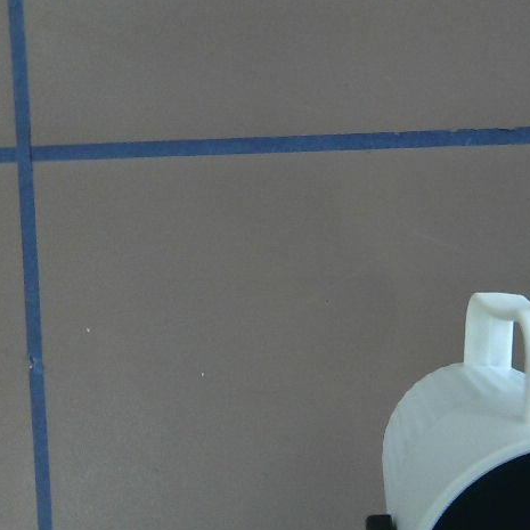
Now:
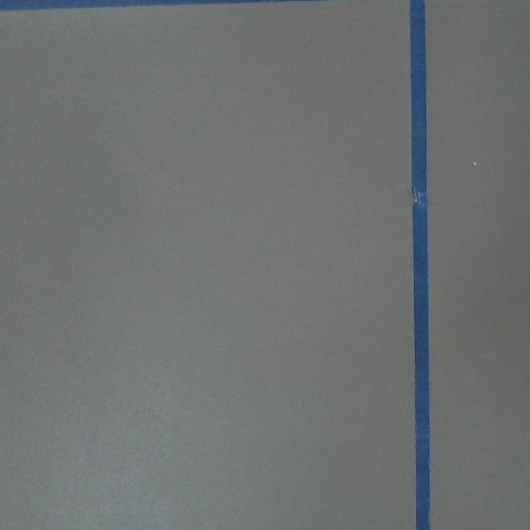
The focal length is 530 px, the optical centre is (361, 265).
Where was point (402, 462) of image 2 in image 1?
out of view
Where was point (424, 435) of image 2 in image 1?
out of view
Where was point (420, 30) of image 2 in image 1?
[28, 194]
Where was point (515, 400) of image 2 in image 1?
out of view
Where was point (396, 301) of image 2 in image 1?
[17, 469]
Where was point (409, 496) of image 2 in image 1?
out of view
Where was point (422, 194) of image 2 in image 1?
[38, 360]
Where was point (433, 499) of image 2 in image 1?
out of view
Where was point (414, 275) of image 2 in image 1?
[33, 443]
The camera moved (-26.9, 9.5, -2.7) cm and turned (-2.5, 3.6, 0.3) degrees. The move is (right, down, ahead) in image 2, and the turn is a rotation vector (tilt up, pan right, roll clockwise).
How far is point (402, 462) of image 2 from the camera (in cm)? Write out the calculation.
Same point in image 1: out of view, so can't triangulate
Depth by eye ~ 37.2 cm
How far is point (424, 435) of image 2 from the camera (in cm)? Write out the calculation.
Same point in image 1: out of view, so can't triangulate
Depth by eye ~ 37.1 cm
